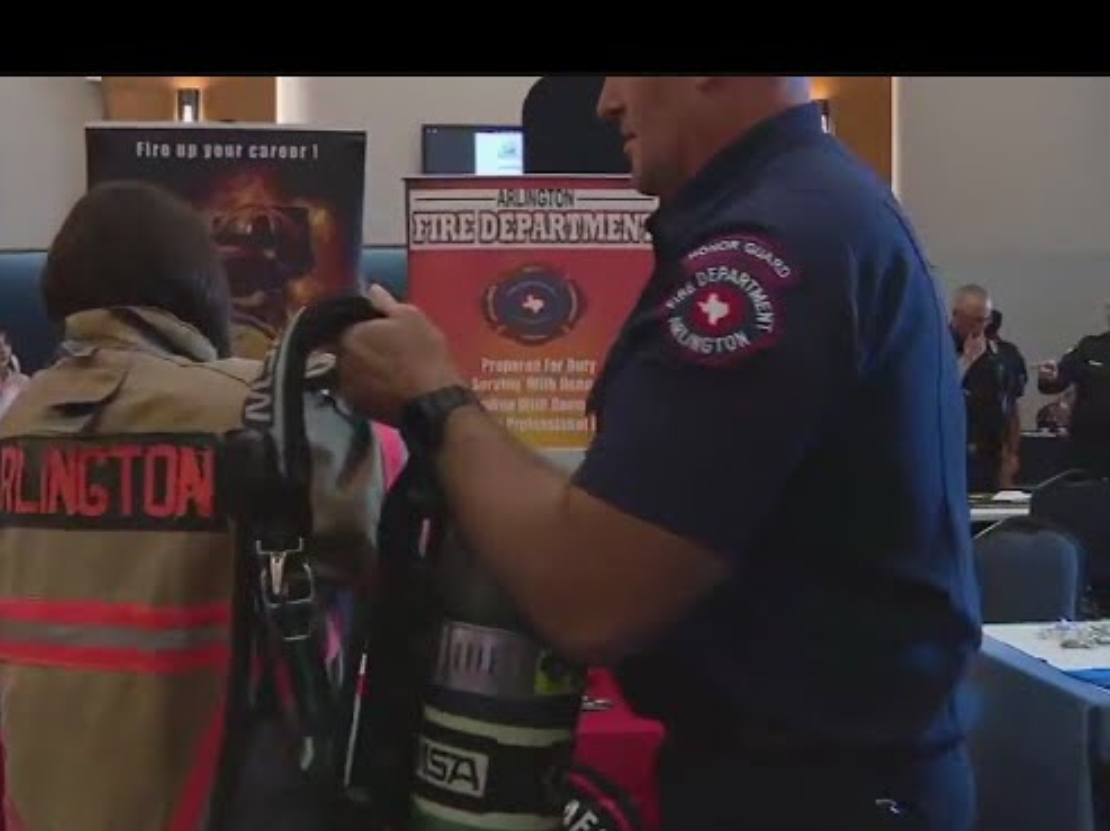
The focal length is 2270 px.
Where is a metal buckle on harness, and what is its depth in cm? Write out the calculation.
Location: (289, 591)
Edge pixels: (278, 550), (300, 640)
Size in pixels = sqrt((300 - 278)**2 + (640 - 550)**2) = 93 px
Actual size ~ 10.6 cm
Distance from the camera = focal length * actual size / size in pixels = 2270 * 10.6 / 93 = 258.7 cm
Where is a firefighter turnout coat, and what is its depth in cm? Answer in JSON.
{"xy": [111, 602], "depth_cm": 280.7}
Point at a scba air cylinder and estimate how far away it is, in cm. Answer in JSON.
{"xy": [487, 742], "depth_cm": 252.7}
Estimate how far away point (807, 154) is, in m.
2.472
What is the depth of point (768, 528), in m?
2.414
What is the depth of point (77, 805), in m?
2.911
